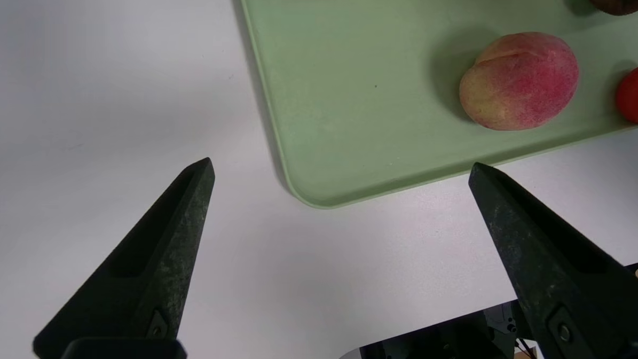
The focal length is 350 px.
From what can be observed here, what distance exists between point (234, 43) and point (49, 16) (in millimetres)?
130

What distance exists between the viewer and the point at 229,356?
301 mm

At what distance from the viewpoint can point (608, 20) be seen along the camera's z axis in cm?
30.2

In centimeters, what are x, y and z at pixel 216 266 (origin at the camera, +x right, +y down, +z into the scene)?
(-8.6, 7.4, 28.7)

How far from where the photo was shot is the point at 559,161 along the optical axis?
1.046 ft

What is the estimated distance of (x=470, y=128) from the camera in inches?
11.77

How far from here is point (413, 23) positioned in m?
0.278

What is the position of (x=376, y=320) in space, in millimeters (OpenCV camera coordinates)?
(53, 131, 317)

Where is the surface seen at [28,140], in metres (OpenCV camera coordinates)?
(-0.217, -0.029, 0.252)

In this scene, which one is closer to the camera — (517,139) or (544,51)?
(544,51)

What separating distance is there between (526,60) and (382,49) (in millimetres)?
103

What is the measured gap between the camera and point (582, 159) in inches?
12.67

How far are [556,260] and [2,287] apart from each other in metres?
0.363

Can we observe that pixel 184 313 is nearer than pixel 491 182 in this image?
No

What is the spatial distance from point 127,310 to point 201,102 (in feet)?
0.732

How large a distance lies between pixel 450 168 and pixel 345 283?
0.138m

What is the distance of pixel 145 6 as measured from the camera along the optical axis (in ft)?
0.823

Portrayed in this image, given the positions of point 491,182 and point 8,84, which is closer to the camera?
point 491,182

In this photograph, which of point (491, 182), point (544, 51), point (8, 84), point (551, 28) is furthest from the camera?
point (551, 28)

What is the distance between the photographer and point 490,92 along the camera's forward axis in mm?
244

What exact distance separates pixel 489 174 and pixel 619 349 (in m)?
0.061

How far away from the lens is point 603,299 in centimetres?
7.0

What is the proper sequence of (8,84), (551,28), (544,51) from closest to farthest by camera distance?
(544,51), (8,84), (551,28)
